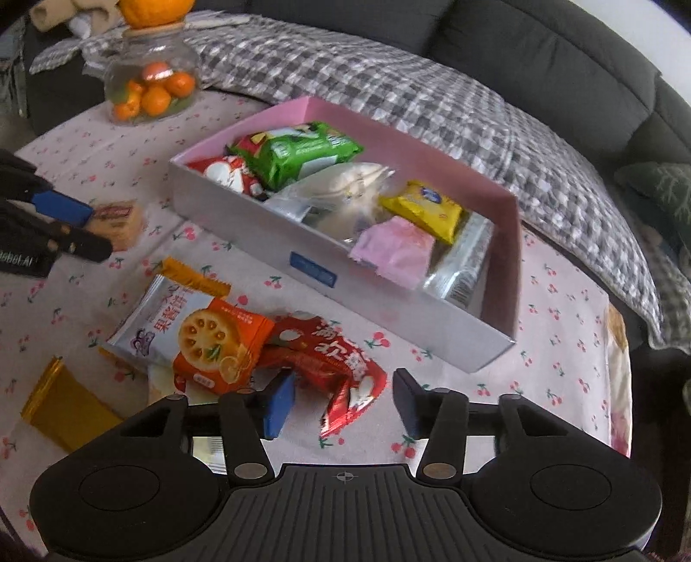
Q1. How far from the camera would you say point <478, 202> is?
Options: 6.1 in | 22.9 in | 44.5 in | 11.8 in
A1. 11.8 in

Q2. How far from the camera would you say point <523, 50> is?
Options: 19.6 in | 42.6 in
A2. 19.6 in

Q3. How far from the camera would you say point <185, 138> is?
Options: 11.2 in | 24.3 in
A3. 11.2 in

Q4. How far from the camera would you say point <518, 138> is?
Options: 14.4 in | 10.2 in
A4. 14.4 in

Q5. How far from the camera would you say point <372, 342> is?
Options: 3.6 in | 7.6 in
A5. 7.6 in

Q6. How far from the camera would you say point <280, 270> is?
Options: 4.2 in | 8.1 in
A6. 8.1 in

